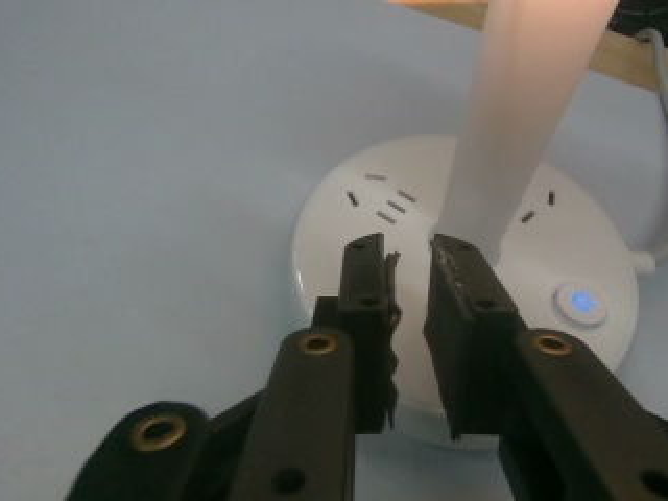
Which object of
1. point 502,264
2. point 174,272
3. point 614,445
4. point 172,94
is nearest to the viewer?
point 614,445

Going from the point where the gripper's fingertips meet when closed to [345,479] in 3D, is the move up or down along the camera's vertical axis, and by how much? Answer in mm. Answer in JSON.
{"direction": "down", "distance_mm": 16}

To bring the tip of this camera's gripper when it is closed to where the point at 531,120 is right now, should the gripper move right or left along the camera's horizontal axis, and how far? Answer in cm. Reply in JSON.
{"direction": "right", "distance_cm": 2.7}

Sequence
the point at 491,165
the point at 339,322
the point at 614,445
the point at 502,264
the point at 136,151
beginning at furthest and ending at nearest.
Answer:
the point at 136,151 > the point at 502,264 > the point at 491,165 > the point at 339,322 > the point at 614,445

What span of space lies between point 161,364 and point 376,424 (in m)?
0.101

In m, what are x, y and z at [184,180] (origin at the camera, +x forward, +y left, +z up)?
(0.209, 0.067, 0.032)

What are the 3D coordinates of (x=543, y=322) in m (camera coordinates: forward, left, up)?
(0.133, -0.064, -0.022)

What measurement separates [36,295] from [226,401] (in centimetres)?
8.6

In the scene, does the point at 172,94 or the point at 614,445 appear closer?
the point at 614,445

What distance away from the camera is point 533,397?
0.061 metres

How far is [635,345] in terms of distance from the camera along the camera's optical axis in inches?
6.32

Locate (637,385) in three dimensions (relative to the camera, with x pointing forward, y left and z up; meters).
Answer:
(0.152, -0.107, -0.047)

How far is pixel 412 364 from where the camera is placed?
12.8cm

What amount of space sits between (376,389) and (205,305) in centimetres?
10.7

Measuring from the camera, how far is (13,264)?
0.603 ft

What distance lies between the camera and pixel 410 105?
0.241m

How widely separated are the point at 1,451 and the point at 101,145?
5.41 inches

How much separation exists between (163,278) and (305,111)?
11.4 centimetres

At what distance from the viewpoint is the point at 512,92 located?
0.303ft

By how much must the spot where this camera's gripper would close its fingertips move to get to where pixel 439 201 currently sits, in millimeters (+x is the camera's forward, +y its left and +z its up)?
(49, -22, 26)

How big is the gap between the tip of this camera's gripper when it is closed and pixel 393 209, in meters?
0.053

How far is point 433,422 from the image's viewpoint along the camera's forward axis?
12.3 centimetres

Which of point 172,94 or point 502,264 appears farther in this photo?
point 172,94

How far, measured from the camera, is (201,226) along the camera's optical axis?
0.194 metres

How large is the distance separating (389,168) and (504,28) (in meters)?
0.088

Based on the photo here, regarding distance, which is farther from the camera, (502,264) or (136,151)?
(136,151)

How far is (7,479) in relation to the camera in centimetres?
14.0
